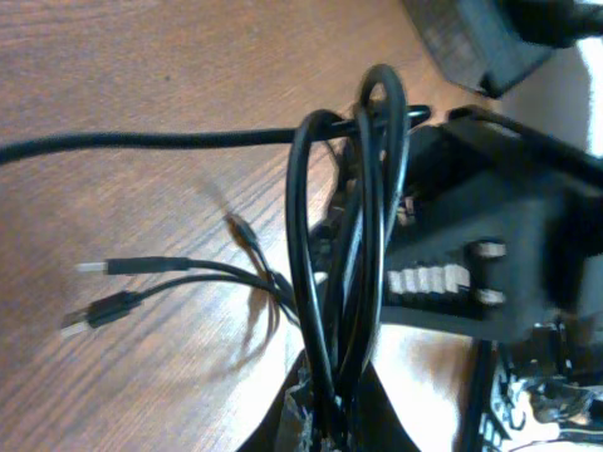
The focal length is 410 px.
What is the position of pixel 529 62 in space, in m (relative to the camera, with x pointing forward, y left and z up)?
(0.123, -0.073, 0.053)

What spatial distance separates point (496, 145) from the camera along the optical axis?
0.456 ft

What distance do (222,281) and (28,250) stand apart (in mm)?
106

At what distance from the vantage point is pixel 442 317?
0.140 m

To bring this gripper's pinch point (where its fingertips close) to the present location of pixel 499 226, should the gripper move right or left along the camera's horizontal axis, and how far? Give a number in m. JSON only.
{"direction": "right", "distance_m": 0.053}

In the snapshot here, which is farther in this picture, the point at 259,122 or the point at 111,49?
the point at 259,122

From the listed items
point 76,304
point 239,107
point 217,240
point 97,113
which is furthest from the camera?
point 239,107

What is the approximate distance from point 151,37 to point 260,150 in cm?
10.6

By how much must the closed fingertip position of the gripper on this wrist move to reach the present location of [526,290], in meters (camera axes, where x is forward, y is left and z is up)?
(0.038, -0.069, 0.012)

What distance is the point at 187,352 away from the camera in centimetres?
24.4

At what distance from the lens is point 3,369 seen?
187mm

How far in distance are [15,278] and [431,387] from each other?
14.36 inches

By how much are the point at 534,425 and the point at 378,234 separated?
56.7cm

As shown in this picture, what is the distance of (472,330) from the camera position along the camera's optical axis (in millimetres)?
145

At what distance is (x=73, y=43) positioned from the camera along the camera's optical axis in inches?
9.80

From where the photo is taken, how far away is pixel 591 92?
0.122m

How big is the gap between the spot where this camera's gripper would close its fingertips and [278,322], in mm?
205

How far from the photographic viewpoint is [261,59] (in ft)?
1.180

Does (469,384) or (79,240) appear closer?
(79,240)

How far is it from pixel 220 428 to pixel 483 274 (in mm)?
187

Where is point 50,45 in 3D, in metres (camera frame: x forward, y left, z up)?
(0.240, 0.138, 0.100)

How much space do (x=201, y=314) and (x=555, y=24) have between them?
22.8 centimetres

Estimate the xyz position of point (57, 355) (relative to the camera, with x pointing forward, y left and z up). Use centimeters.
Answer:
(20.1, 11.3, -6.1)

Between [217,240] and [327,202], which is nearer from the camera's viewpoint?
[217,240]

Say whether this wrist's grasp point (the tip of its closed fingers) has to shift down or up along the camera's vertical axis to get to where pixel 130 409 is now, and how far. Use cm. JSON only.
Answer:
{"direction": "down", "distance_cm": 6.0}

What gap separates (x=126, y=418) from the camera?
0.701ft

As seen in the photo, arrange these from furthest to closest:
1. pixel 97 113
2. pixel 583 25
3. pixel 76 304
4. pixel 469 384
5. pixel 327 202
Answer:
1. pixel 469 384
2. pixel 327 202
3. pixel 97 113
4. pixel 76 304
5. pixel 583 25
